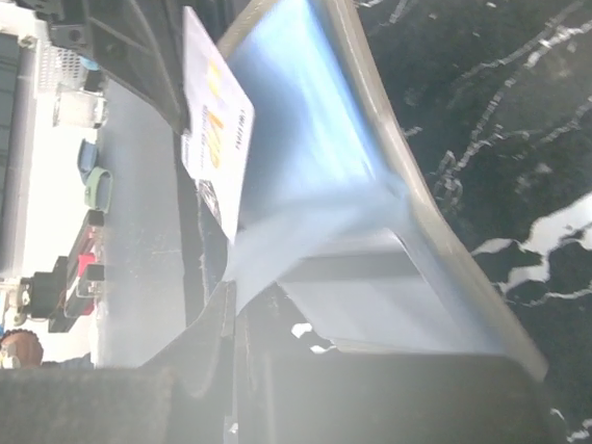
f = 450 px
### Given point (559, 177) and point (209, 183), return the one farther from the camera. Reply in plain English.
It would be point (209, 183).

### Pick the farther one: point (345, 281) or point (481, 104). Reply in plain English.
Point (481, 104) sits farther back.

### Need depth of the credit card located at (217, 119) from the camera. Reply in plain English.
The camera is 160 millimeters from the credit card located at (217, 119).

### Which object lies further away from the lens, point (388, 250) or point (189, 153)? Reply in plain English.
Probably point (189, 153).

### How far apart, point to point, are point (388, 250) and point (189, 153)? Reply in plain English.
About 104 millimeters.

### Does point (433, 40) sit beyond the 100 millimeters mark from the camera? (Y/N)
Y

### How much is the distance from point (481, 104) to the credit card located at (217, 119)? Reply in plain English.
About 106 millimeters apart.

